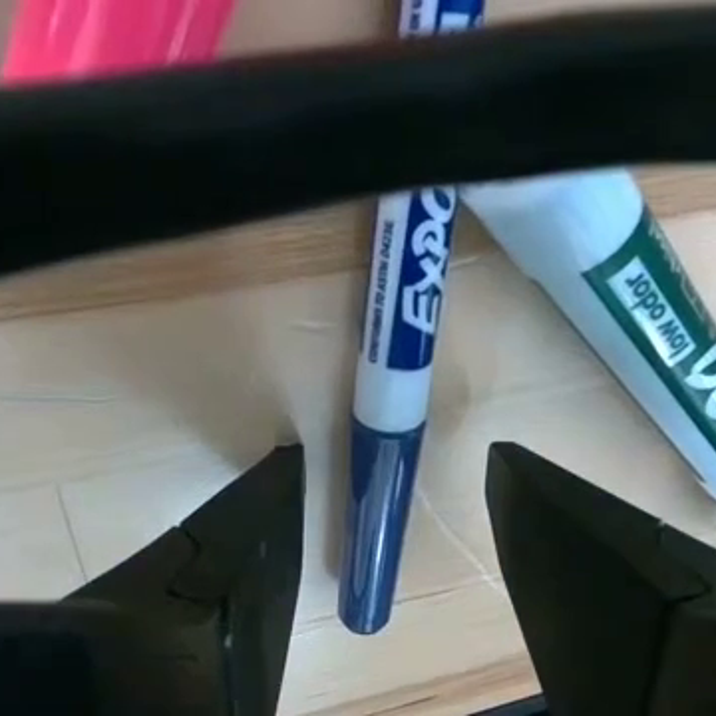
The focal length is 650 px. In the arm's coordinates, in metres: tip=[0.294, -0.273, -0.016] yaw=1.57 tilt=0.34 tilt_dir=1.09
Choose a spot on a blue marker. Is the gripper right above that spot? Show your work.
Blue marker: at (386, 398)
Going straight down, the gripper lands at: (401, 476)
Gap right in the picture ~ -0.006 m
Gap up in the picture ~ 0.022 m
Picture right, in the arm's axes = (cos(yaw), sin(yaw)) = (cos(1.57), sin(1.57)) = (0.001, 1.000)
Picture up, in the arm's axes = (-sin(yaw), cos(yaw)) = (-1.000, 0.001)
Move = gap right * picture right + gap up * picture up = -0.006 * (0.001, 1.000) + 0.022 * (-1.000, 0.001) = (-0.022, -0.006) m
Goal = tip + move = (0.294, -0.273) + (-0.022, -0.006) = (0.272, -0.279) m
Length of the move = sqrt((-0.022)**2 + (-0.006)**2) = 0.023 m
Lined up (within 0.02 m)? 0.023 >= 0.02, so no
